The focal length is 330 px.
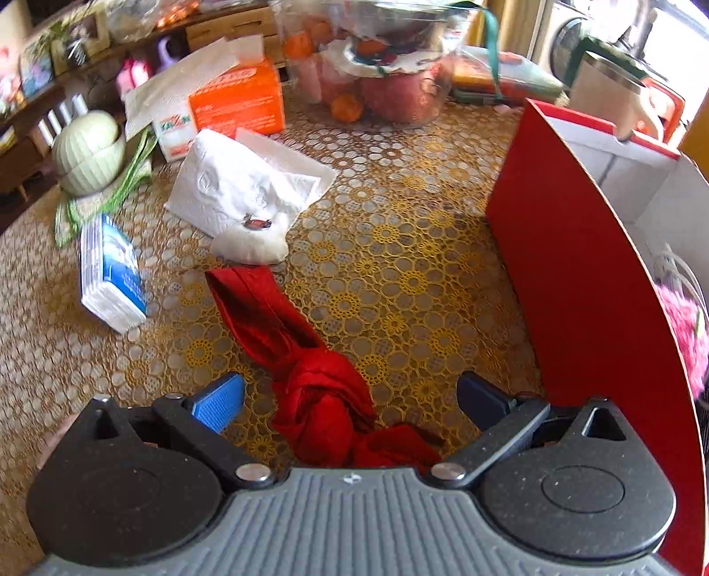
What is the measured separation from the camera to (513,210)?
201 millimetres

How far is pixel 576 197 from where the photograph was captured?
0.432 ft

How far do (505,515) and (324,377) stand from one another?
102mm

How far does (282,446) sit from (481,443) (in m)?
0.126

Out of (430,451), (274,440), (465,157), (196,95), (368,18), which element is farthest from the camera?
(465,157)

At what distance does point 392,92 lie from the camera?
0.935 feet

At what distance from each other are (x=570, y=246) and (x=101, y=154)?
1.257 feet

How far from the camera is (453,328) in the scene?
20.2cm

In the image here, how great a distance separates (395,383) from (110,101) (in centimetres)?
187.1

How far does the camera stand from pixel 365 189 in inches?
10.51

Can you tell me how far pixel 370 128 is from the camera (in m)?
0.319

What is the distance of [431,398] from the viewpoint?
0.588 ft

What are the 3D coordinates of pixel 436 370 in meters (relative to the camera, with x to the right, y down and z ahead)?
(0.050, 0.044, 0.188)

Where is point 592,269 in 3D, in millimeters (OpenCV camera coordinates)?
(114, -12, 126)

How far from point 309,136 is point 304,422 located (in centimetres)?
28.0

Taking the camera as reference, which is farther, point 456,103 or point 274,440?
point 456,103

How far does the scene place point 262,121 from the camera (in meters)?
0.289

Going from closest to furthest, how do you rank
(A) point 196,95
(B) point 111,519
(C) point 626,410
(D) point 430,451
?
1. (B) point 111,519
2. (C) point 626,410
3. (D) point 430,451
4. (A) point 196,95

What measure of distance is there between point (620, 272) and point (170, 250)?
0.946 feet

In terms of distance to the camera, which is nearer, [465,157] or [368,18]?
[368,18]

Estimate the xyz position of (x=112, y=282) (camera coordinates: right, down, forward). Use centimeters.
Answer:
(-14.5, -0.8, 16.4)

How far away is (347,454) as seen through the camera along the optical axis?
0.128 m

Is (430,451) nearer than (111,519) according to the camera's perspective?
No
